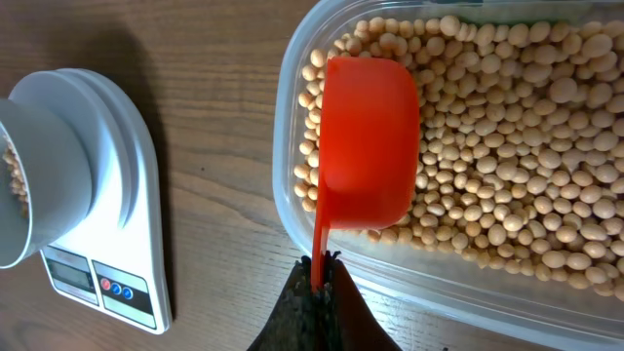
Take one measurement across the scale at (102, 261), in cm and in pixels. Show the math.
Actual size ~ 22.0 cm
Opposite edges: (70, 69), (121, 319)
Size in the image = sqrt((121 - 70)**2 + (319 - 69)**2) = 255 px
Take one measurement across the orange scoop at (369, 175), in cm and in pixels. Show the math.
Actual size ~ 3.0 cm
Opposite edges: (319, 172), (415, 179)
Size in the image = sqrt((415 - 319)**2 + (179 - 172)**2) = 96 px
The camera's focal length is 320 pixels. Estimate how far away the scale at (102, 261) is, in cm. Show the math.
Depth = focal length * actual size / size in the image = 320 * 22.0 / 255 = 27.6 cm
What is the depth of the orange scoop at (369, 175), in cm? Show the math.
Depth = focal length * actual size / size in the image = 320 * 3.0 / 96 = 10.0 cm
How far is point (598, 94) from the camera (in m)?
0.106
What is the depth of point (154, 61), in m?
0.238
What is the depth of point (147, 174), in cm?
23.6
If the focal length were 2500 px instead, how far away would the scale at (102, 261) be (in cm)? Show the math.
Depth = focal length * actual size / size in the image = 2500 * 22.0 / 255 = 215.7 cm
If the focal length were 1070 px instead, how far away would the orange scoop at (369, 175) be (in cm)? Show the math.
Depth = focal length * actual size / size in the image = 1070 * 3.0 / 96 = 33.4 cm
